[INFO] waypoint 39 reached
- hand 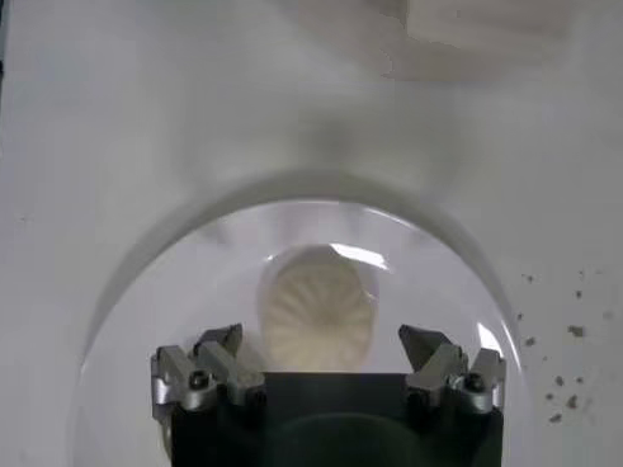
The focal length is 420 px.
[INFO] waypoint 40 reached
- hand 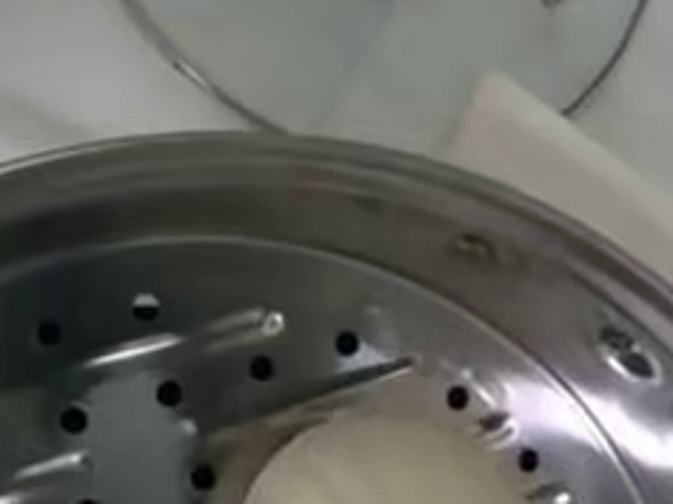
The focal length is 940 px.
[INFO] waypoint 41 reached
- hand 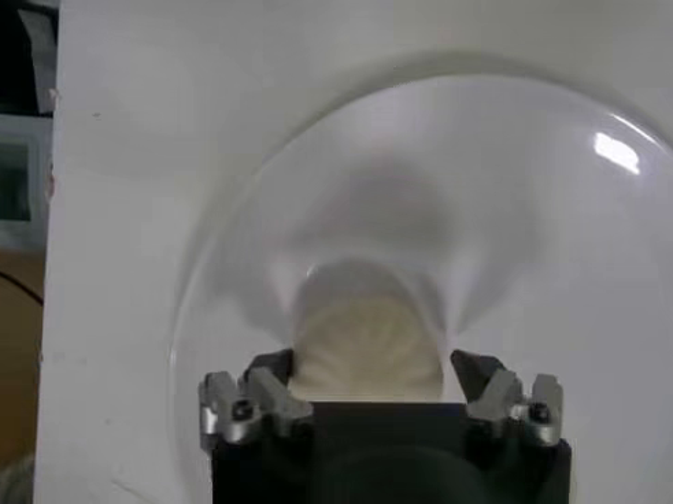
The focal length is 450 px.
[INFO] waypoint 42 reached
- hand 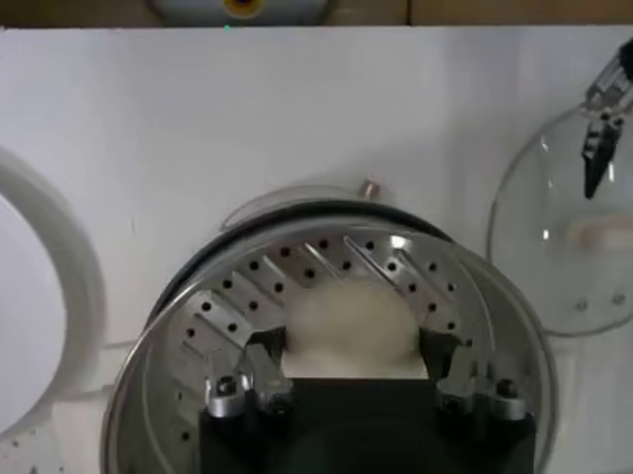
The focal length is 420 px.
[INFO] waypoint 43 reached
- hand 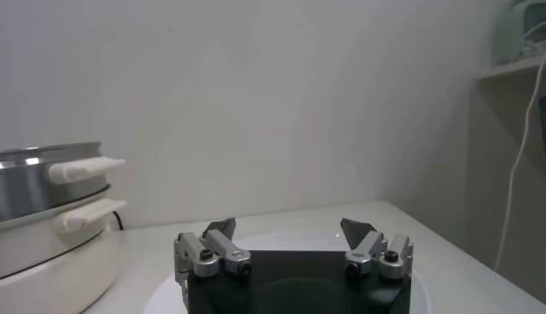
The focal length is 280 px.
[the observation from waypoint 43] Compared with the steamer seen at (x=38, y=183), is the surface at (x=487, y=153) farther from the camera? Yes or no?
Yes
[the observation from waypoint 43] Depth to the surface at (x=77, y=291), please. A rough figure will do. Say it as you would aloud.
Thirty-five centimetres
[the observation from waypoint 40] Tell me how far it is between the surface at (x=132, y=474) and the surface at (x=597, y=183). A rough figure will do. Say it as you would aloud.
Twenty-nine centimetres
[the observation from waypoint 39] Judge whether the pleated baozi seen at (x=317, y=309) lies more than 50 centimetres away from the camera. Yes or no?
No
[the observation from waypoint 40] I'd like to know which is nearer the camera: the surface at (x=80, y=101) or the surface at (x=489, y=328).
The surface at (x=489, y=328)
